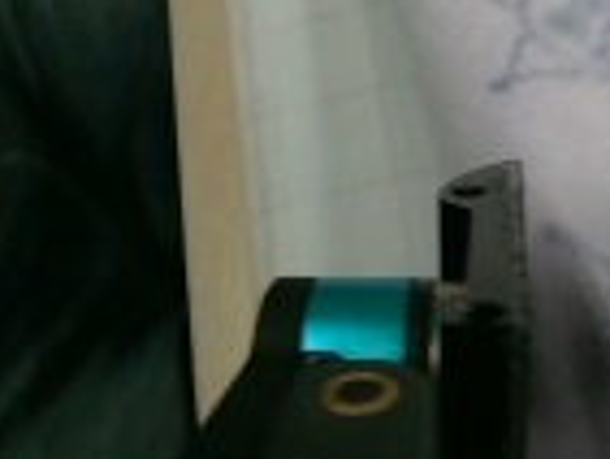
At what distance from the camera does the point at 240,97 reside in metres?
0.178

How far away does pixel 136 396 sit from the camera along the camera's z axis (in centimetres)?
29.8

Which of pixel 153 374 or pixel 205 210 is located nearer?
pixel 205 210

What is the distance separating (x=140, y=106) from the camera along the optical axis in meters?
0.341

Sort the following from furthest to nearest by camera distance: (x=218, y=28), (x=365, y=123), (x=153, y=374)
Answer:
(x=153, y=374) → (x=218, y=28) → (x=365, y=123)

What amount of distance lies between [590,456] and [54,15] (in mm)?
279

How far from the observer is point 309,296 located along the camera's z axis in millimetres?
88

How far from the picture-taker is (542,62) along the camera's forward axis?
0.162 m

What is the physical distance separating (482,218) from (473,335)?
0.021 m

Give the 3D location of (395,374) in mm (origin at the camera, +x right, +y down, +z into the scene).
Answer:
(7, 11, 72)

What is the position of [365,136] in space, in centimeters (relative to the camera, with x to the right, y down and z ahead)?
(1.1, -1.6, 16.7)

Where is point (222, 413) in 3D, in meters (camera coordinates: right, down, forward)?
(-0.006, 0.015, 0.077)

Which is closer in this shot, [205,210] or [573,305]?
[573,305]

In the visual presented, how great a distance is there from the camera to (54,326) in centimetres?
31.0

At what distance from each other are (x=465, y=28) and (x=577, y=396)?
0.075 m

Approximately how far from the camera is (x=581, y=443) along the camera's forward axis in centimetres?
12.1

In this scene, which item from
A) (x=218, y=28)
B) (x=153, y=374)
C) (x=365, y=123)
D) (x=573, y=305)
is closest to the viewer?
(x=573, y=305)

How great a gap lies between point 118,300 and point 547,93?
0.193 m

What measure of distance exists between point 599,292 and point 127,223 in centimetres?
21.9

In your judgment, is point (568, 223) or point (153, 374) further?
point (153, 374)

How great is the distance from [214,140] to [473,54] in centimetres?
5.0

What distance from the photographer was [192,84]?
0.612ft

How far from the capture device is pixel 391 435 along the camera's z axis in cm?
6.5
